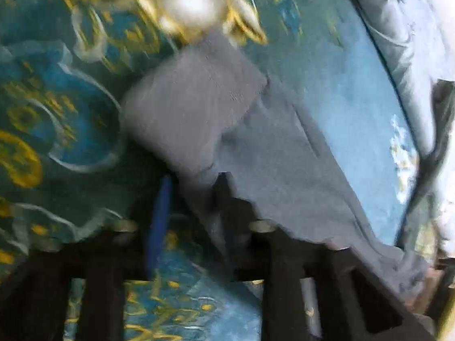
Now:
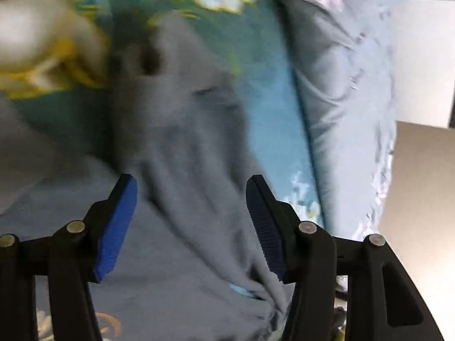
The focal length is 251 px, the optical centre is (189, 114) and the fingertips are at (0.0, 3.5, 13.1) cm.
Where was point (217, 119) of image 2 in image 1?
[336, 63]
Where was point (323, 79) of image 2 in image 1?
[390, 26]
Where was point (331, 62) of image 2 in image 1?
[391, 11]
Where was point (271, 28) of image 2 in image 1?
out of view
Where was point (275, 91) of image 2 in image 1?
[360, 43]
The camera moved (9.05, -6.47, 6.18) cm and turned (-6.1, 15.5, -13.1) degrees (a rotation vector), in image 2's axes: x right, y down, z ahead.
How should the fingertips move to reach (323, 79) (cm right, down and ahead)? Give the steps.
In image 1: (390, 26)
Lens distortion: too large to triangulate
Depth by eye ≈ 30.0 cm
Right of the camera ≈ 18.0 cm
Down from the camera ≈ -4.7 cm
Offset = (right, down, depth) - fingertips = (18.0, -4.7, 30.0) - (0.0, 3.5, 13.1) = (18.0, -8.2, 16.9) cm
Is that point where the fingertips would close? no
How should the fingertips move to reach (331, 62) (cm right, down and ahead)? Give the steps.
In image 1: (391, 11)
Lens distortion: too large to triangulate
Depth by eye ≈ 28.7 cm
Right of the camera ≈ 18.7 cm
Down from the camera ≈ -6.8 cm
Offset = (right, down, depth) - fingertips = (18.7, -6.8, 28.7) - (0.0, 3.5, 13.1) = (18.7, -10.3, 15.6) cm
Is that point where the fingertips would close? no
